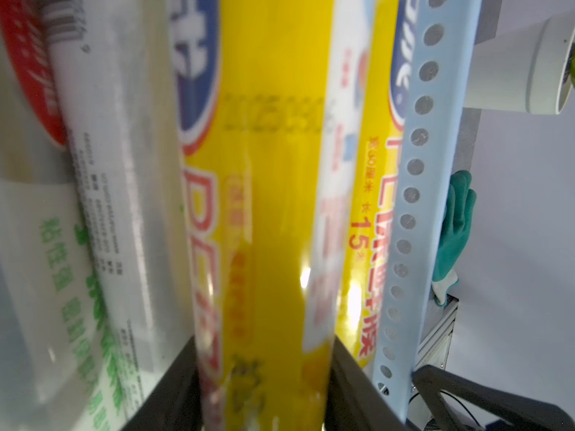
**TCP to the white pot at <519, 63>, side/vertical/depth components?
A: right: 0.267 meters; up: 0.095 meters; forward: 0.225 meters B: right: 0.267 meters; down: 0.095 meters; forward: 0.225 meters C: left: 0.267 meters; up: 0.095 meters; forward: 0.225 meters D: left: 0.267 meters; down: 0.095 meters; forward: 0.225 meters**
A: right: 0.267 meters; up: 0.095 meters; forward: 0.225 meters

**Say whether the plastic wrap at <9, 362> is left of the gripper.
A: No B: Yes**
B: Yes

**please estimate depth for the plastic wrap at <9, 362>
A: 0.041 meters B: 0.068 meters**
B: 0.068 meters

